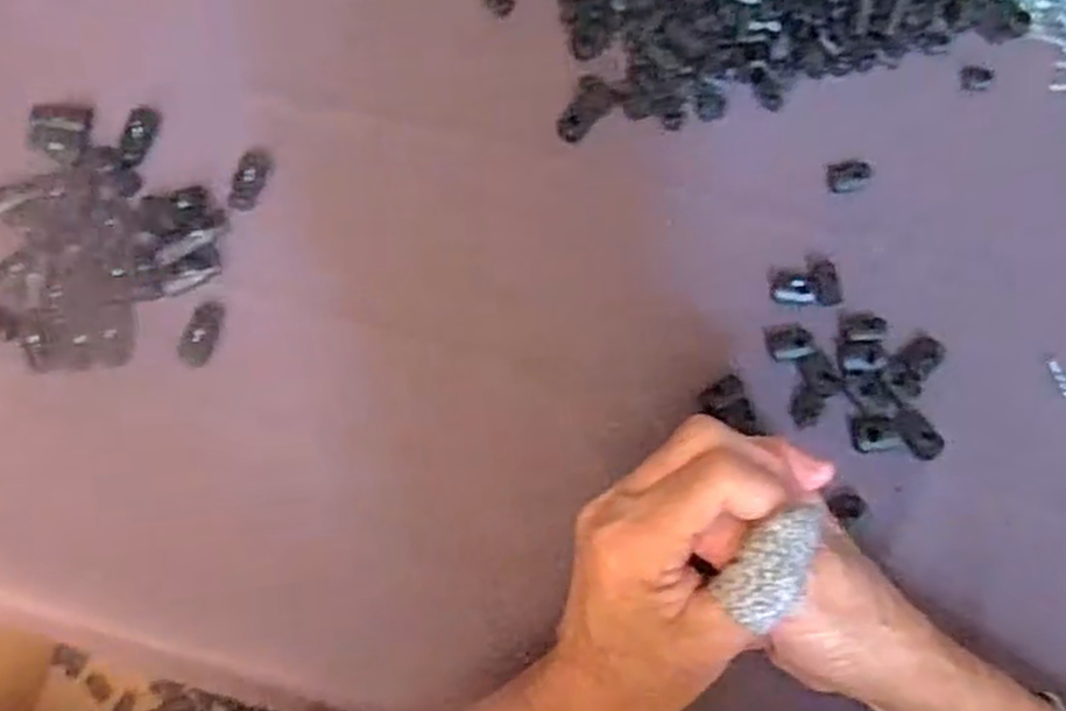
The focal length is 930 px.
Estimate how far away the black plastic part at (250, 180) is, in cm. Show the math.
Edges: (263, 149), (235, 212)
Actual size ≈ 3.4 cm
Apparent size = √((263 − 235)² + (212 − 149)²) = 69 px
Distance from the camera = focal length × actual size ÷ apparent size = 930 × 3.4 ÷ 69 = 45.8 cm
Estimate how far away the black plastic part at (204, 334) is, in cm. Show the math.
Edges: (219, 301), (187, 365)
Actual size ≈ 3.4 cm
Apparent size = √((219 − 187)² + (365 − 301)²) = 72 px
Distance from the camera = focal length × actual size ÷ apparent size = 930 × 3.4 ÷ 72 = 43.9 cm
